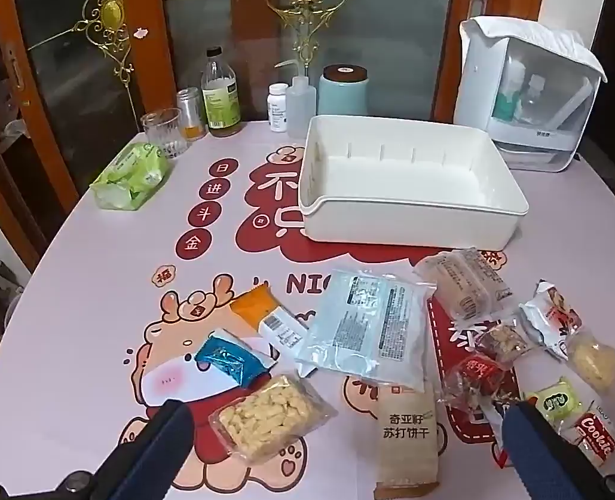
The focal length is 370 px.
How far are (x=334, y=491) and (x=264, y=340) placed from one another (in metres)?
0.187

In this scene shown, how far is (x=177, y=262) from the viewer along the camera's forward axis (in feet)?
1.660

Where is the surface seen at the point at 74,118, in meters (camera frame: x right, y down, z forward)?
(-0.671, -0.398, 0.855)

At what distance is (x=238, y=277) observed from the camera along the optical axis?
1.576ft

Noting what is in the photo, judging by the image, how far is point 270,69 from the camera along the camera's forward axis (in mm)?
755

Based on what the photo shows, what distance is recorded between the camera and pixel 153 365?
15.41 inches

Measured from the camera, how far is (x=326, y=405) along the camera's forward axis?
1.158 ft

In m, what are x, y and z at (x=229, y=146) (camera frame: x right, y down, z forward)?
(-0.163, -0.216, 0.731)

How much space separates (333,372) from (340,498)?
5.39 inches

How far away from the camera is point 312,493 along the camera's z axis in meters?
0.288

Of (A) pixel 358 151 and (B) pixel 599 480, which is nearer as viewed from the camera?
(B) pixel 599 480

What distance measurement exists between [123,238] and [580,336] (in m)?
0.686

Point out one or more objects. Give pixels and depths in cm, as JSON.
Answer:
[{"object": "puffed-grain bar", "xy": [269, 420], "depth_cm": 31.3}, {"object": "pale blue pouch", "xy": [371, 329], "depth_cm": 38.0}]

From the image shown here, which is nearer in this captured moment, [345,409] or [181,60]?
[345,409]

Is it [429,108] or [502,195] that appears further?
[429,108]

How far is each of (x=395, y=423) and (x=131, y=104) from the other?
928mm

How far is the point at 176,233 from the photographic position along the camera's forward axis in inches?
21.62

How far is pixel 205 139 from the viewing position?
76.5 centimetres
